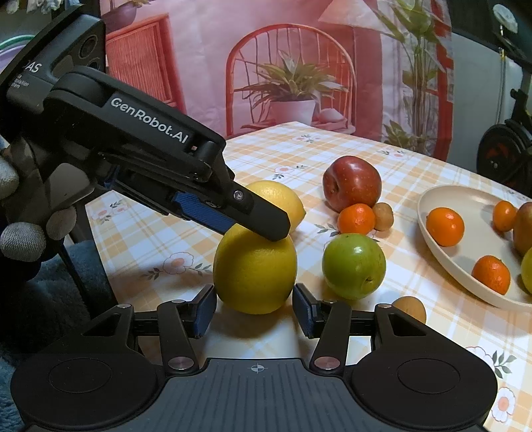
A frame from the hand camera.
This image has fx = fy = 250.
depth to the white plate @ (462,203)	0.22 metres
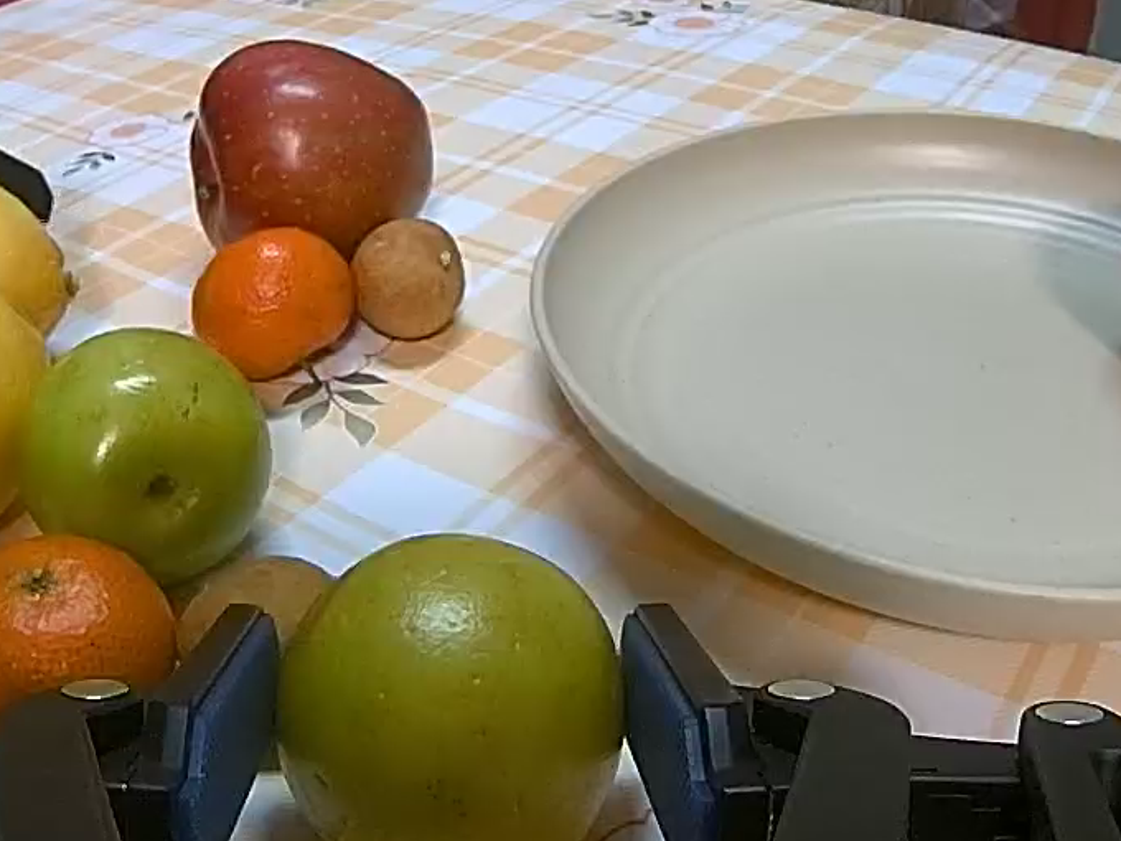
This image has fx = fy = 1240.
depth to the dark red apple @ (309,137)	0.28 metres
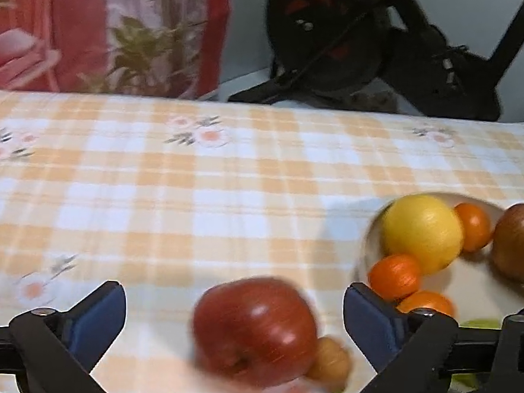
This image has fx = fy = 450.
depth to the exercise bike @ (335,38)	1.31 metres
